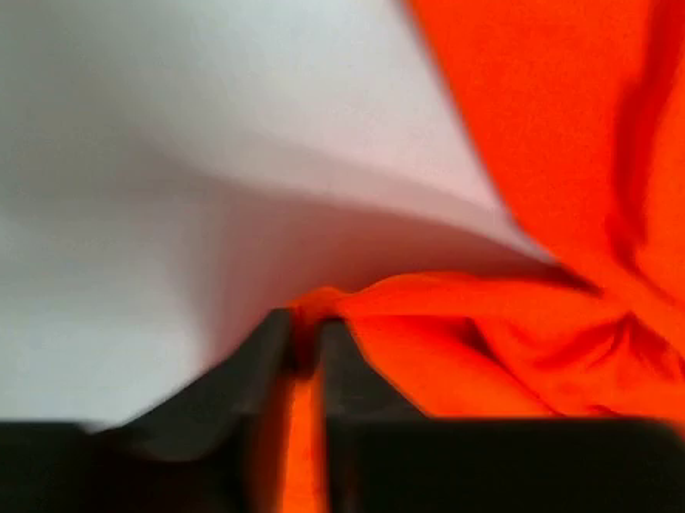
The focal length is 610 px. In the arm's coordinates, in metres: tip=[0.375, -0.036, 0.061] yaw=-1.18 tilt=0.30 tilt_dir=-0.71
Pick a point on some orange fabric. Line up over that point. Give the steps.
Orange fabric: pixel (586, 112)
Spot straight below the gripper: (267, 203)
Error right in the image ≈ 0.093 m
Error up in the image ≈ 0.024 m
Image right, in the arm's axes = (cos(yaw), sin(yaw)) = (cos(-1.18), sin(-1.18)) = (0.381, -0.925)
Image up, in the arm's axes = (-sin(yaw), cos(yaw)) = (0.925, 0.381)
Move = error right × image right + error up × image up = 0.093 × (0.381, -0.925) + 0.024 × (0.925, 0.381) = (0.058, -0.077) m
New position = tip + move = (0.375, -0.036) + (0.058, -0.077) = (0.433, -0.113) m
Distance to move = √(0.058² + (-0.077)²) = 0.096 m
Already lined up (within 0.02 m)? 0.096 ≥ 0.02, so no
